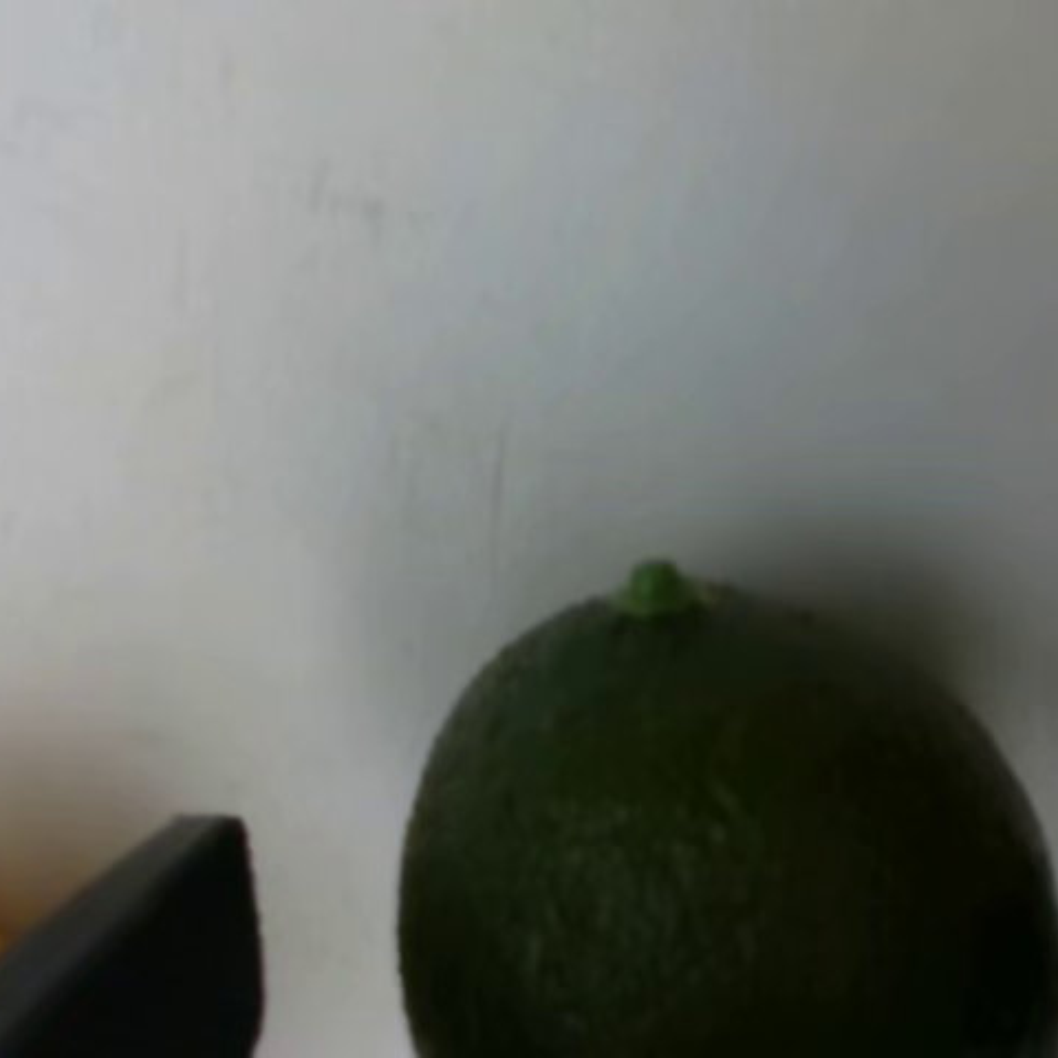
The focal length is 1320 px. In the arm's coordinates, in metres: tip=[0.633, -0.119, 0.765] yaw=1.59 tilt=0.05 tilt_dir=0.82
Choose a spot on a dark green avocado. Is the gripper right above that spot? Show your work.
Dark green avocado: at (732, 847)
Going straight down, the gripper lands at: (705, 706)
Error right in the image ≈ -0.001 m
Error up in the image ≈ 0.017 m (as if seen from straight overhead; perspective puts the point's pixel below the landing spot)
Image right, in the arm's axes = (cos(yaw), sin(yaw)) = (cos(1.59), sin(1.59)) = (-0.019, 1.000)
Image up, in the arm's axes = (-sin(yaw), cos(yaw)) = (-1.000, -0.019)
Move = error right × image right + error up × image up = -0.001 × (-0.019, 1.000) + 0.017 × (-1.000, -0.019) = (-0.017, -0.001) m
Goal = tip + move = (0.633, -0.119) + (-0.017, -0.001) = (0.616, -0.120) m
Distance to move = √((-0.017)² + (-0.001)²) = 0.017 m
Lined up (within 0.02 m)? 0.017 < 0.02, so yes
